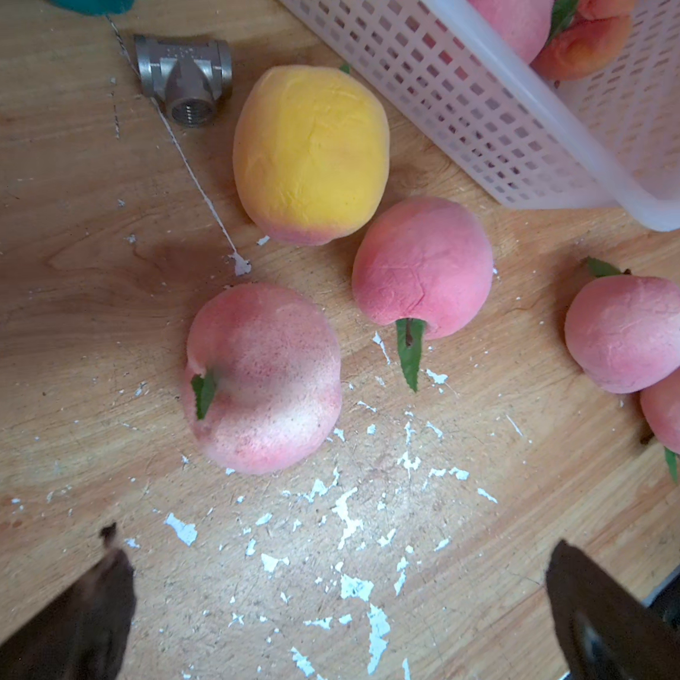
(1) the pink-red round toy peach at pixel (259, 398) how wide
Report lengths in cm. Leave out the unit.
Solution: 6.5
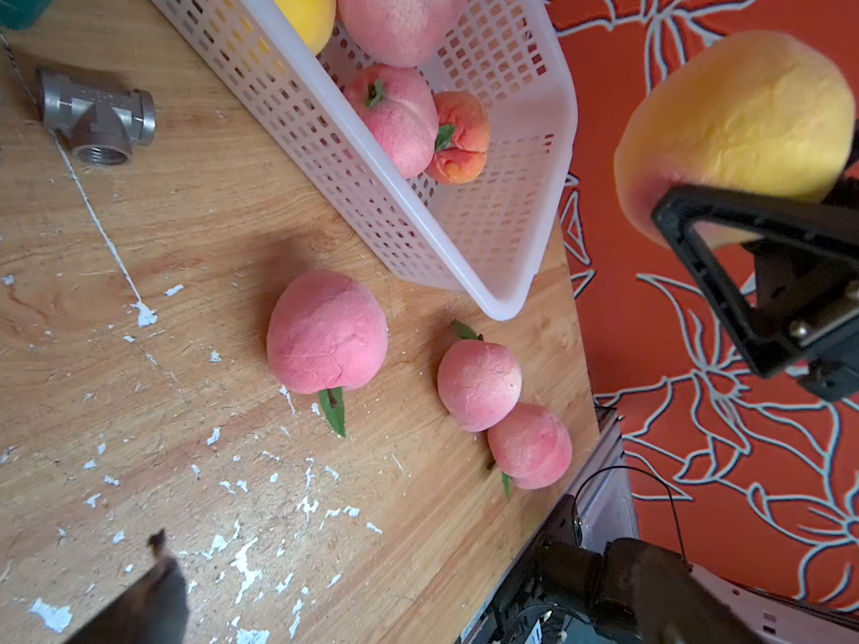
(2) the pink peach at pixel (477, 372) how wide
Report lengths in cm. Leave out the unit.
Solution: 7.1
